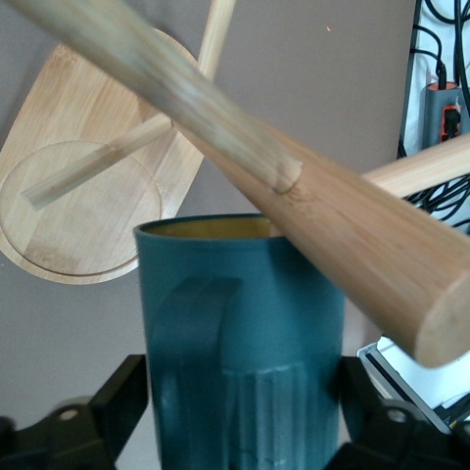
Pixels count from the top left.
Prompt: Estimate the distance between the camera and the cup near (246, 333). [centimetres] Leave out the unit.
Response: 11.1

Prompt: How far laterally do the gripper fingers have to travel to be aligned with the cup near (246, 333)? [centimetres] Leave out the unit. Use signs: + is right.
Response: +0.4

